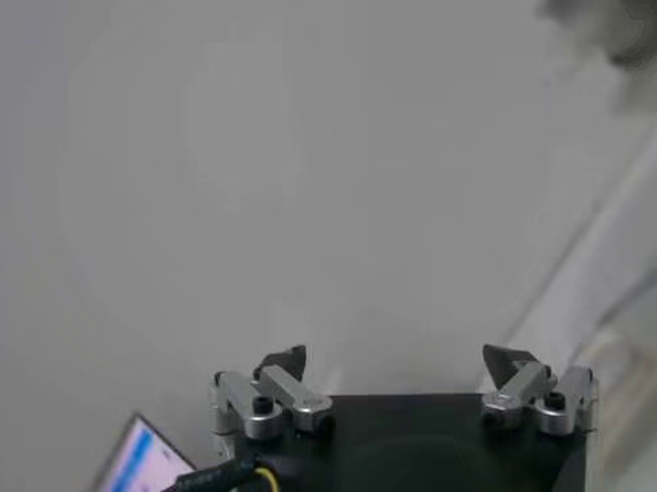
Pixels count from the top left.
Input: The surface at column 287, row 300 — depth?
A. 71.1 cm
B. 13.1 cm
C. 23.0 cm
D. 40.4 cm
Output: A
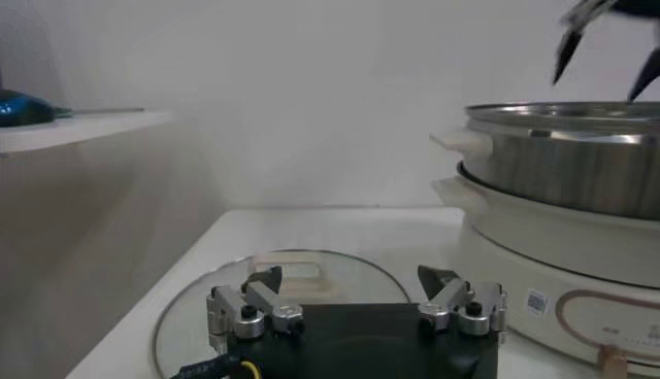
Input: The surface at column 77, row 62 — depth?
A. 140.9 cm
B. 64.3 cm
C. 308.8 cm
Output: B
